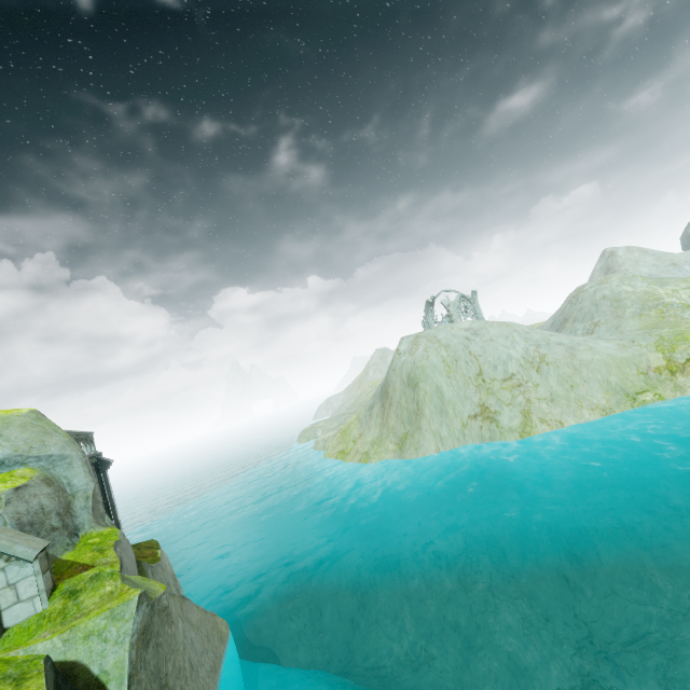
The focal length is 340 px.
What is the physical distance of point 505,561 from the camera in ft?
54.9

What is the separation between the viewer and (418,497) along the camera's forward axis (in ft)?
74.7

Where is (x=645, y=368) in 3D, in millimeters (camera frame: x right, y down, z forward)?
(18249, 1409, 20969)

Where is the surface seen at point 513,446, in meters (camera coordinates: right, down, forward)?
(10.41, 6.28, 21.28)

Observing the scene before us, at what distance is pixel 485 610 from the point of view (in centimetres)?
1568

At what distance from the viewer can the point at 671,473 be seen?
16.2 meters

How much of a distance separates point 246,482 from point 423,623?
1505 inches

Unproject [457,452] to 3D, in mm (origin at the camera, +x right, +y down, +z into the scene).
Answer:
(7766, 7394, 23781)

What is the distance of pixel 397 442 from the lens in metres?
27.1

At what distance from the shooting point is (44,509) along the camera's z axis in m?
9.60

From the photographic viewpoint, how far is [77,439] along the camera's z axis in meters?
17.8

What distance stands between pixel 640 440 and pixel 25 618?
24.4 metres

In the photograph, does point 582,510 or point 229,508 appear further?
point 229,508

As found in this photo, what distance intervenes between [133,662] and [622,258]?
84.3 metres

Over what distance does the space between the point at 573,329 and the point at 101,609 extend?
33.4 meters

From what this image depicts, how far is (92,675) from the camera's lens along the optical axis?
5.91 metres

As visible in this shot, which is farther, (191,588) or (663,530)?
(191,588)

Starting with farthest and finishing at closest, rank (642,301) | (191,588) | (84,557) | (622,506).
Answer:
(642,301) > (191,588) > (622,506) > (84,557)

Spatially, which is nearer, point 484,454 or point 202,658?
point 202,658

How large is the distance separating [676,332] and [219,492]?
52539 mm

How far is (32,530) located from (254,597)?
16069 mm

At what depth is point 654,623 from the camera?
13.1 metres

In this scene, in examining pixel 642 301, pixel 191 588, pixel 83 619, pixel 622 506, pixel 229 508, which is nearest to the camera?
pixel 83 619
